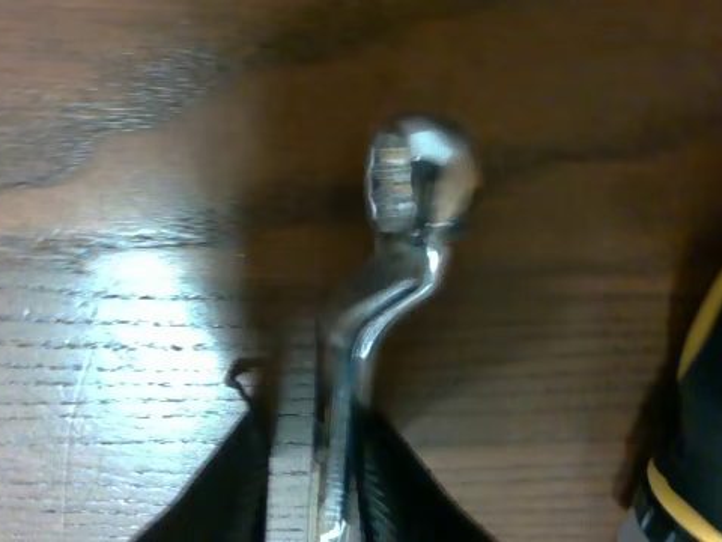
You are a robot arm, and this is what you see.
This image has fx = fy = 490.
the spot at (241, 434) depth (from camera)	8 centimetres.
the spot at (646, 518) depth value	9 centimetres.
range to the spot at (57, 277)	8 centimetres.
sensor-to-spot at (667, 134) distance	8 centimetres.
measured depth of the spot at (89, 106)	7 centimetres.
